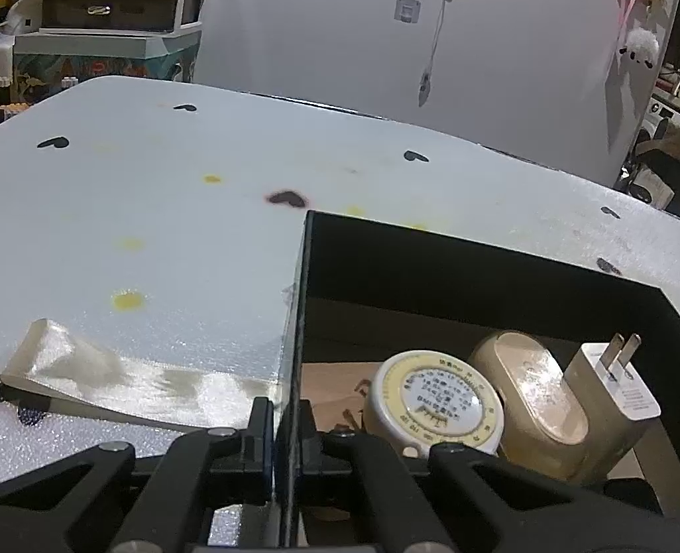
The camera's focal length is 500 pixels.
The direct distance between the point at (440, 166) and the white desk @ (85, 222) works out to 340 millimetres.
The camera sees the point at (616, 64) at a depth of 974 millimetres.
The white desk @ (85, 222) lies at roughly 271 millimetres from the camera.
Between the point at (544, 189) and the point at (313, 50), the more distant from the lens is the point at (313, 50).
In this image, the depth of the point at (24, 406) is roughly 157 millimetres.
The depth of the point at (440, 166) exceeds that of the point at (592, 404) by 308 millimetres.
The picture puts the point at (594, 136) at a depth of 1081 millimetres.
